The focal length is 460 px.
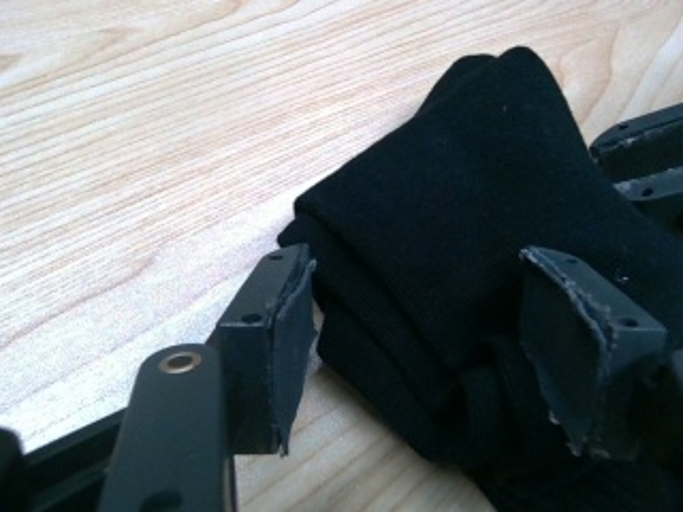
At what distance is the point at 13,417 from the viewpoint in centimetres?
9.7

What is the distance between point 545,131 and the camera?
99mm

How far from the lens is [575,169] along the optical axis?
95 millimetres

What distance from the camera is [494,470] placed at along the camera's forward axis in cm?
8.6

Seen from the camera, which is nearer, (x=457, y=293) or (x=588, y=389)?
(x=588, y=389)

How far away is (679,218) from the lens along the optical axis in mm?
119

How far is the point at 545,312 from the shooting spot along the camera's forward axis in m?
0.081

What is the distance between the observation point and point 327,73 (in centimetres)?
17.1

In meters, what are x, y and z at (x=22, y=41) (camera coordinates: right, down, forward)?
(-0.105, -0.071, 0.159)

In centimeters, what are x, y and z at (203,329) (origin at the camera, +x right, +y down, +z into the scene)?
(-3.2, 1.7, 11.2)

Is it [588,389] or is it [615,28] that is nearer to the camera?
[588,389]

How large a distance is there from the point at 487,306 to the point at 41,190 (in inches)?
4.65

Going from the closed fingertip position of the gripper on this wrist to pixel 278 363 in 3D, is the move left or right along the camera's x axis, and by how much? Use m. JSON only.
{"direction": "left", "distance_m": 0.027}

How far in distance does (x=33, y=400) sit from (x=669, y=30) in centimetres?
31.0

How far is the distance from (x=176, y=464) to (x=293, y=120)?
0.125m

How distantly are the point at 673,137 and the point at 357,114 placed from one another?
0.099 meters

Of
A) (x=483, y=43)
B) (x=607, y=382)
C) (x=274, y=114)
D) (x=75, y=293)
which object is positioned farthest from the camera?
(x=483, y=43)

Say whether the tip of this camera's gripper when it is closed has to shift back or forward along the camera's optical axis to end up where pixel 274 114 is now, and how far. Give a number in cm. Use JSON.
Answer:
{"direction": "forward", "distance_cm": 4.4}

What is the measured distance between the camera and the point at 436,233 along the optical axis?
0.094 m

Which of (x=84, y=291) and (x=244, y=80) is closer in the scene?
(x=84, y=291)

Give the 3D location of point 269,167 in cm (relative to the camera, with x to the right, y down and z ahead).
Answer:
(-2.2, -2.7, 14.2)

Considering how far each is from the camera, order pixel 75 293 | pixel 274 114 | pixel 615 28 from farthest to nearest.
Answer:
pixel 615 28 > pixel 274 114 > pixel 75 293

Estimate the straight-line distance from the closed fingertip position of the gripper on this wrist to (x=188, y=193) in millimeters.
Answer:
69

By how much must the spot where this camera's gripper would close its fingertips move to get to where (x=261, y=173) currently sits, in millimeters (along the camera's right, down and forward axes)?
(-42, -31, 29)

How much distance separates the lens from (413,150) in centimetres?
10.2

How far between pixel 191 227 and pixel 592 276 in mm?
98
